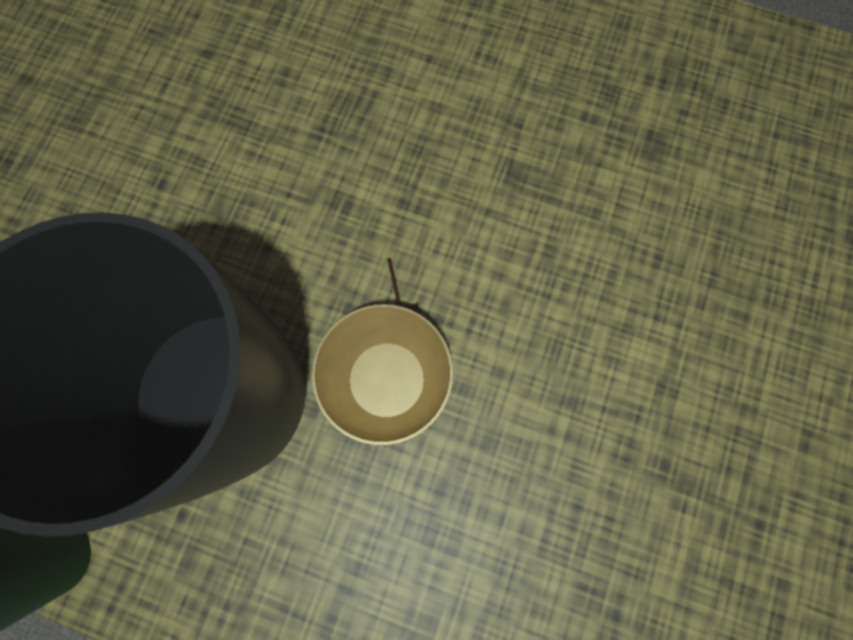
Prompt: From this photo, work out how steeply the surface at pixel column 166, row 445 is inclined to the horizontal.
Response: 0 degrees

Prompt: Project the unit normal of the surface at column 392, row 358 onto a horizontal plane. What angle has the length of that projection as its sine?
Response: 0 degrees

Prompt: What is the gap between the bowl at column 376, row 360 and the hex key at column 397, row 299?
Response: 2.1cm

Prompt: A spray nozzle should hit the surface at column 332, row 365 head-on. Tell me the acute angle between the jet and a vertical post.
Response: 65 degrees

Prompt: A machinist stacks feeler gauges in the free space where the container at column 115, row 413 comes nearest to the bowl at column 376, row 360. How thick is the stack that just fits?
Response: 1.0cm

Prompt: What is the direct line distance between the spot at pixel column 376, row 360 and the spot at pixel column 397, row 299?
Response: 4.6cm

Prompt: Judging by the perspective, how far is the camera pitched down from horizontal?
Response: 77 degrees

